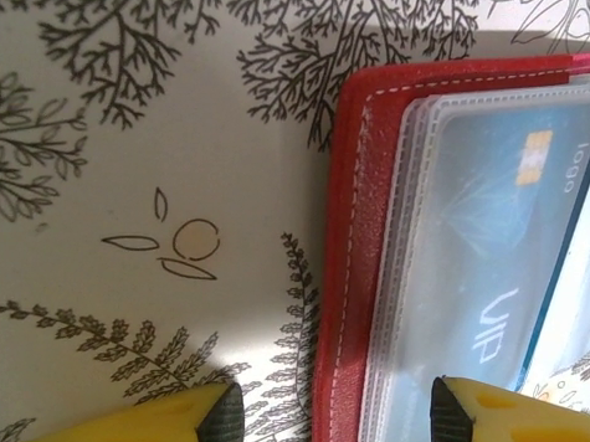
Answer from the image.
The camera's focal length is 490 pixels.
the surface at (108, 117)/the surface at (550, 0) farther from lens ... The surface at (550, 0).
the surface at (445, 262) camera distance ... 91 mm.
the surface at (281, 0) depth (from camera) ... 67 mm.
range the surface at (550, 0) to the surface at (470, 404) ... 79 mm.
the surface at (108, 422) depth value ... 74 mm.
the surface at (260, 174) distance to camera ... 77 mm.
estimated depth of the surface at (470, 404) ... 75 mm.
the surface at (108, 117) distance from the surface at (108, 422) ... 45 mm.
